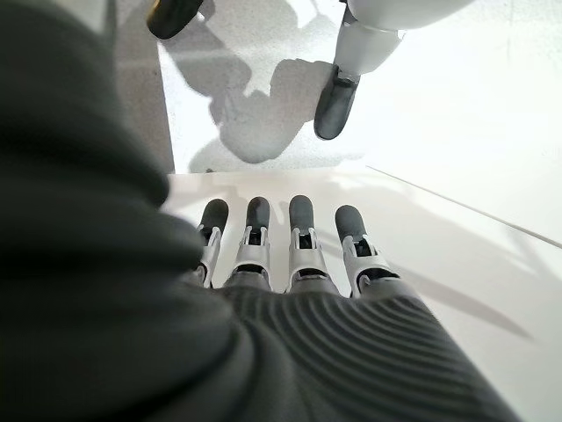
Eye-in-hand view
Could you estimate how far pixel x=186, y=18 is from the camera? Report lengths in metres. around 0.481 metres
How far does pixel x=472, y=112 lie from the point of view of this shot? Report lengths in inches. around 19.5 inches
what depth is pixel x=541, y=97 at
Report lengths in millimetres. around 474 millimetres
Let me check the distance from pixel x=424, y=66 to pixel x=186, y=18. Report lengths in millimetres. around 449 millimetres
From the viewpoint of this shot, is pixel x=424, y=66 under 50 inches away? yes
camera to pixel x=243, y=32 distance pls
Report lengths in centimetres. around 49.7 centimetres
